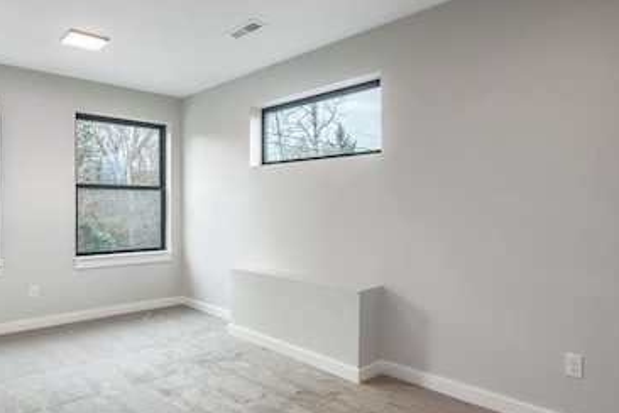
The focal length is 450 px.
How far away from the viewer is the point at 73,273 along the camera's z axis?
444 centimetres

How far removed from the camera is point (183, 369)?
322 cm

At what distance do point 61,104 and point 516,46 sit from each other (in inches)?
159

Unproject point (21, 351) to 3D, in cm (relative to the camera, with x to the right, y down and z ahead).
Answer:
(-236, 118, 354)

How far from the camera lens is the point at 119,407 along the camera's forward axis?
104 inches

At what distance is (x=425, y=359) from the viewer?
9.94 feet

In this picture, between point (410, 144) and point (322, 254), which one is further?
point (322, 254)

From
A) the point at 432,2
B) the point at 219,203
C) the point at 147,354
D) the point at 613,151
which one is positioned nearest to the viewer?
the point at 613,151

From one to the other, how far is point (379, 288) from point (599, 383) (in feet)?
4.49

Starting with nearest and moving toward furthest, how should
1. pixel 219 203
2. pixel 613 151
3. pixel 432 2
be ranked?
pixel 613 151, pixel 432 2, pixel 219 203

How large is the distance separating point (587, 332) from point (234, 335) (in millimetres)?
2752

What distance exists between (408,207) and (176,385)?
1969 millimetres

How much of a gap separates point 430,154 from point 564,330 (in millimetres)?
1276

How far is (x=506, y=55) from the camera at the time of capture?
2.68 metres

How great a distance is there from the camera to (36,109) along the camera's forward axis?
4.20 metres

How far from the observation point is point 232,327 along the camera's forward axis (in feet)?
13.4

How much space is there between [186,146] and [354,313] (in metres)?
3.09

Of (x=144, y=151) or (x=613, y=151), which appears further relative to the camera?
(x=144, y=151)

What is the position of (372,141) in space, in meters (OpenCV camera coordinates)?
(0.47, -0.49, 3.44)

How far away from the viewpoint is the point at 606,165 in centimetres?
235

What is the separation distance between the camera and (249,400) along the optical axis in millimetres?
2758

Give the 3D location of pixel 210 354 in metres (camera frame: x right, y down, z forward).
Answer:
(-0.80, 1.19, 3.55)
